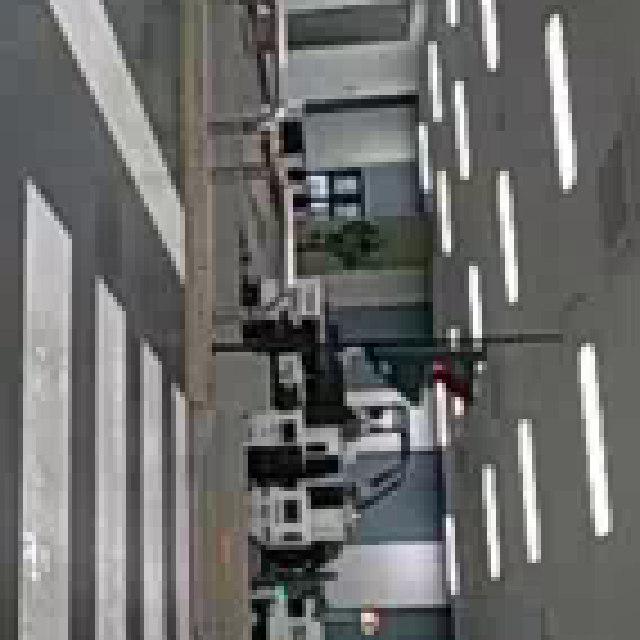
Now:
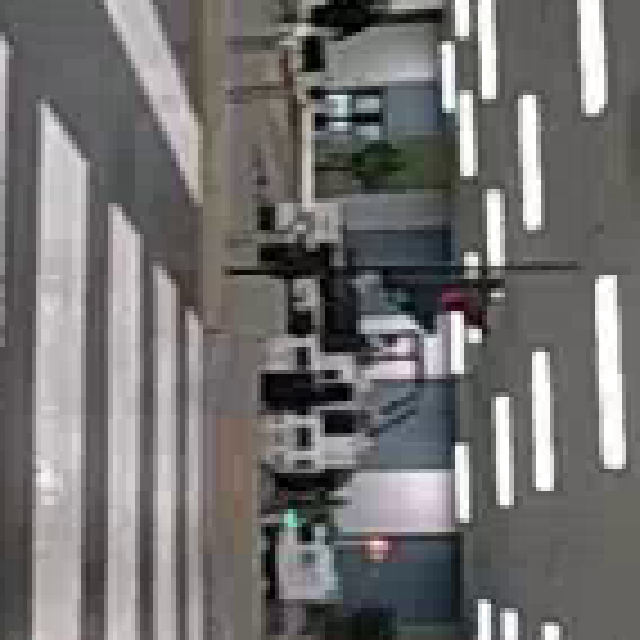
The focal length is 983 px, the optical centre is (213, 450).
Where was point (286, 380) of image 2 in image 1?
[272, 455]
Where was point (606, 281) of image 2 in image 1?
[586, 351]
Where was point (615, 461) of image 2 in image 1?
[602, 530]
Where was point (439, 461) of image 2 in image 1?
[429, 534]
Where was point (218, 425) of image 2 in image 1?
[206, 501]
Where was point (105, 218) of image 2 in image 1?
[91, 293]
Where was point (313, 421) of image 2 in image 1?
[300, 495]
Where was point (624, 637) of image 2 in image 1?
out of view
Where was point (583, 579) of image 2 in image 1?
out of view
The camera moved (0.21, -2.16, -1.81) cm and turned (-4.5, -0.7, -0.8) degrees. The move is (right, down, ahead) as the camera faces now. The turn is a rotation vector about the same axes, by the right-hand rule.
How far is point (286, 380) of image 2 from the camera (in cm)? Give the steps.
Match in image 1: (272, 455)
Lens distortion: small
With the camera's turn undone = (272, 455) rotated by (4.5, 0.7, 0.8) degrees = (285, 379)
Disparity in x = 285 − 286 = -1 px, too small to triangulate
Depth ≈ 948.4 cm
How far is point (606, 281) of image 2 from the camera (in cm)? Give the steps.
Match in image 1: (586, 351)
Lens distortion: small
With the camera's turn undone = (586, 351) rotated by (4.5, 0.7, 0.8) degrees = (606, 277)
Disparity in y = 277 − 281 = -4 px, too small to triangulate
Depth ≈ 641.7 cm
